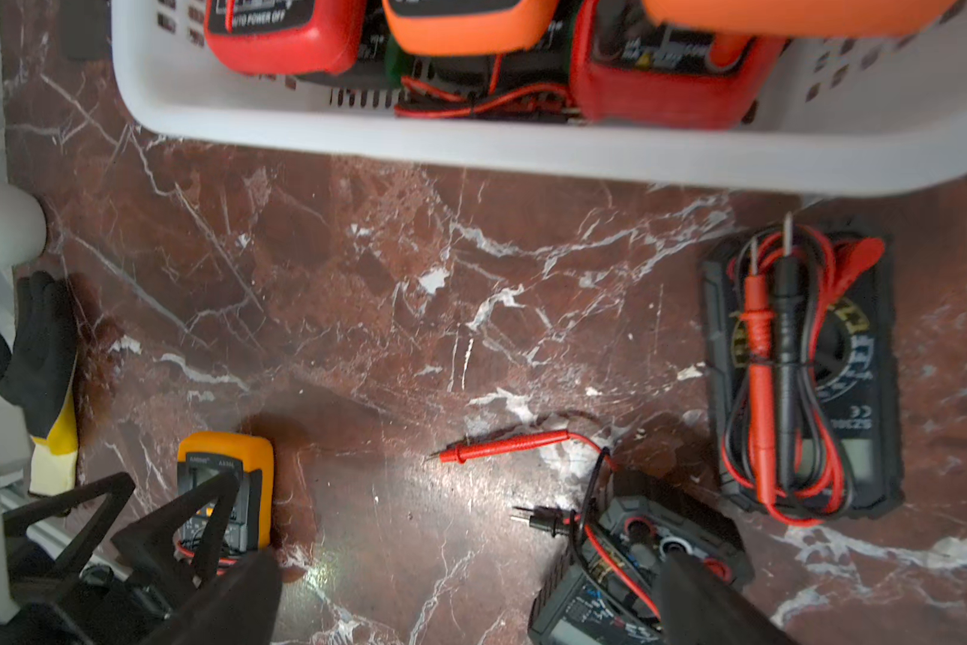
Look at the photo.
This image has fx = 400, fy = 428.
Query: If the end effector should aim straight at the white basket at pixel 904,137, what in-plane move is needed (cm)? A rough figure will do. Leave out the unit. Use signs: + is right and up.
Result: (+11, +8)
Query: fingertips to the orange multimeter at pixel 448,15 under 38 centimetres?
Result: yes
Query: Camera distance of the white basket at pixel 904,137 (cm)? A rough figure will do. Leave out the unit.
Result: 10
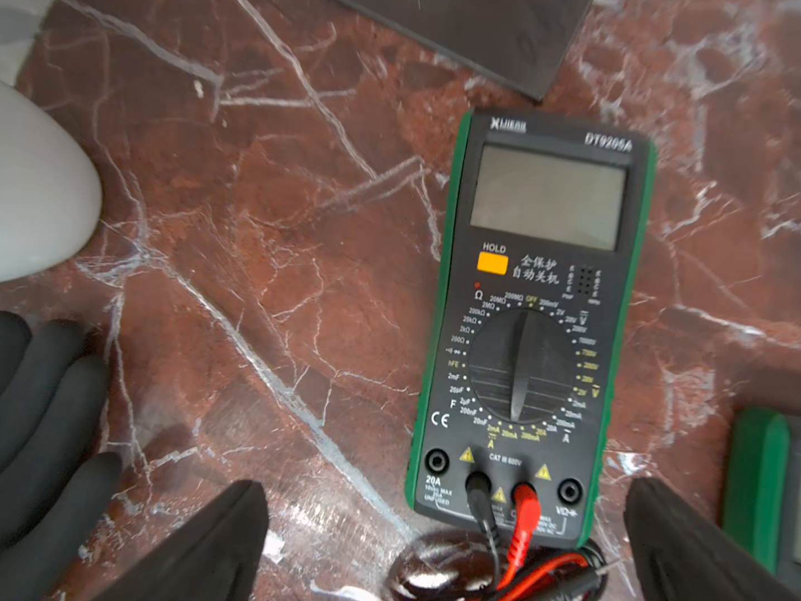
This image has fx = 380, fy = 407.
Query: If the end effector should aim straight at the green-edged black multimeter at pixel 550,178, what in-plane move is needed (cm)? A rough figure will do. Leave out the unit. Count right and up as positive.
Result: (+5, +5)
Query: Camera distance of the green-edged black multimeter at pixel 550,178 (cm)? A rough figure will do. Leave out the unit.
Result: 16
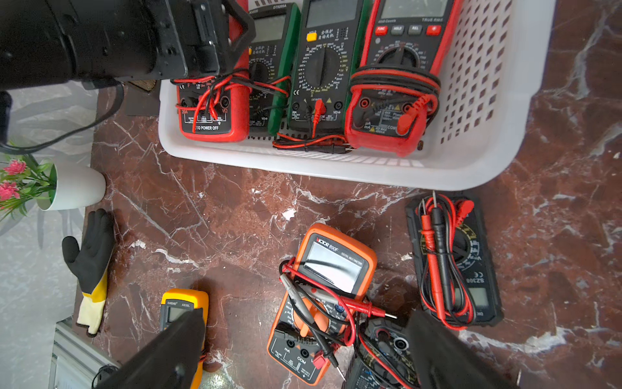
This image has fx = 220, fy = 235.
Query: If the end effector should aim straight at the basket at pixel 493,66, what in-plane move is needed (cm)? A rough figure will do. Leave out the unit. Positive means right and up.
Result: (+14, +10)
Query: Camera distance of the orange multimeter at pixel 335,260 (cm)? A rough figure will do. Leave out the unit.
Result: 23
